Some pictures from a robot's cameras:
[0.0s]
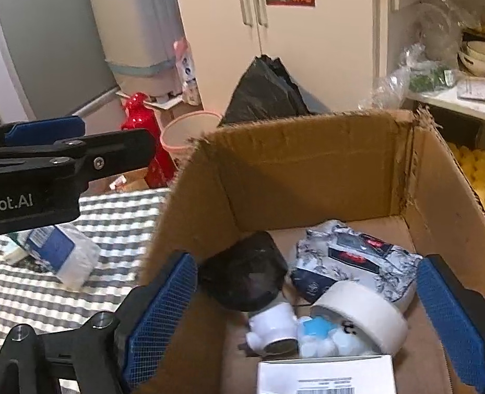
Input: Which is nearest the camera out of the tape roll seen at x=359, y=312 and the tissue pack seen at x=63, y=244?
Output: The tape roll.
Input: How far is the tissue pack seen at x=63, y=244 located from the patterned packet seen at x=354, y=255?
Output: 29.3 cm.
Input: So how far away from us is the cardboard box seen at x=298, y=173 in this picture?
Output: 32.6 cm.
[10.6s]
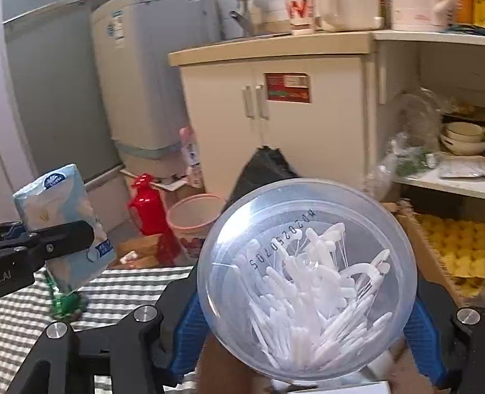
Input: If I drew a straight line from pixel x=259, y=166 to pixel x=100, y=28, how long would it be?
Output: 94.0 cm.
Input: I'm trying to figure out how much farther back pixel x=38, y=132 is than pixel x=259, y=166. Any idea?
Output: 35.7 cm.
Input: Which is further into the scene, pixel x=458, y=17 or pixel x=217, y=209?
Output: Pixel x=217, y=209.
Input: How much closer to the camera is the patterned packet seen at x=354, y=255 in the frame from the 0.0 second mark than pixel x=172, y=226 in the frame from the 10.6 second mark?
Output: 88.0 cm.
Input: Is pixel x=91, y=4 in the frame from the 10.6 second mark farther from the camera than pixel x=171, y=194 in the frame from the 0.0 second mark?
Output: Yes.
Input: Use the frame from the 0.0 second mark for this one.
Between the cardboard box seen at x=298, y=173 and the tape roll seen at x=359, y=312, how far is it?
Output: 16.0 cm.
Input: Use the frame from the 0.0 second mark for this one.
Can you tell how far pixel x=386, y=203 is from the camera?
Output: 34.2 cm.
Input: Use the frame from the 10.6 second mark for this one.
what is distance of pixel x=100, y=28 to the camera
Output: 114.7 cm.
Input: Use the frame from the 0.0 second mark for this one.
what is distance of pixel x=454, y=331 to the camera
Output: 7.5 cm.
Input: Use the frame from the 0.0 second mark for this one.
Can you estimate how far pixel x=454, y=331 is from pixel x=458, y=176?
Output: 16.7 cm.
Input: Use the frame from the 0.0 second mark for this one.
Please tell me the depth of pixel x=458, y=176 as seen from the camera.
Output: 19.9 cm.
